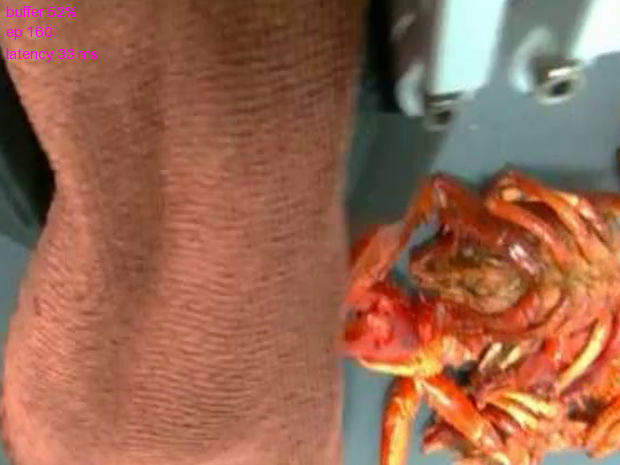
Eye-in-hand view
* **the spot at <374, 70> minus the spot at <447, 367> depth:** -10 centimeters.
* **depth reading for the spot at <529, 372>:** 18 centimeters.
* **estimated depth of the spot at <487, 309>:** 16 centimeters.
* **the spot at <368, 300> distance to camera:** 16 centimeters.
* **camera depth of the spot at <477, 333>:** 17 centimeters.
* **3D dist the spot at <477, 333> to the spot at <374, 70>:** 10 centimeters.
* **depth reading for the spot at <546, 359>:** 17 centimeters.
